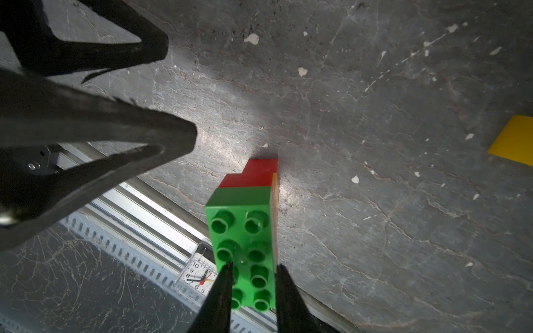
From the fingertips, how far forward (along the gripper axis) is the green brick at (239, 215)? 0.3 inches more.
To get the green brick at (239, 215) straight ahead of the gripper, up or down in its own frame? You'd move up.
